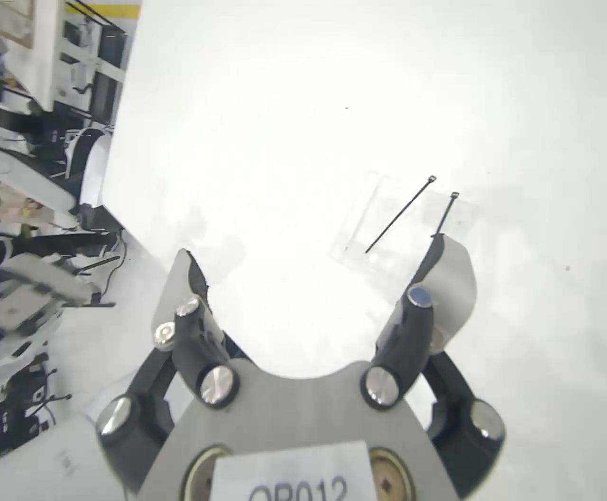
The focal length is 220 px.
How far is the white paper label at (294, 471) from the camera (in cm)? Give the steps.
True size ≈ 3.2 cm
Opposite edges: (214, 471), (371, 471)
Size in the image = 371 - 214 = 157 px
Depth = focal length · true size / size in the image = 220 · 3.2 / 157 = 4.5 cm
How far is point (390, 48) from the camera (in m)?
0.218
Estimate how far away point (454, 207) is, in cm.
19.7
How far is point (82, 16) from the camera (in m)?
1.809
